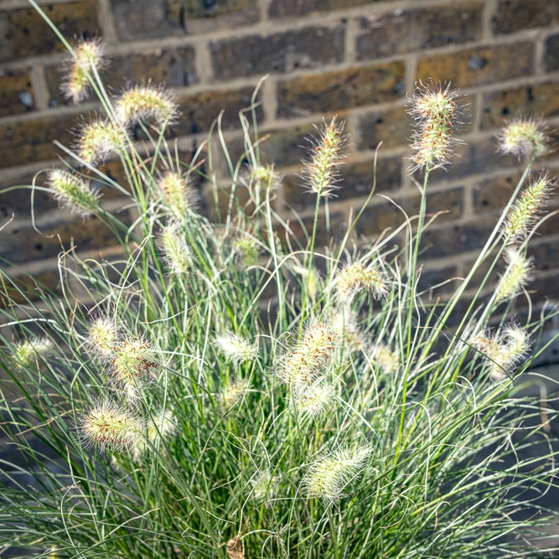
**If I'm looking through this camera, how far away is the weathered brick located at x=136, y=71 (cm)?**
144.8cm.

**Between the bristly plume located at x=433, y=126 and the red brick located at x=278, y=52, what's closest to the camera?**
The bristly plume.

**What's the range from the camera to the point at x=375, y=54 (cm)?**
152.6cm.

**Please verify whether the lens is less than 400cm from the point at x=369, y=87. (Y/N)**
Y.

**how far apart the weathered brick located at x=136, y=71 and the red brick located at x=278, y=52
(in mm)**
216mm.

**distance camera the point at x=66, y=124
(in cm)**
144.3cm.

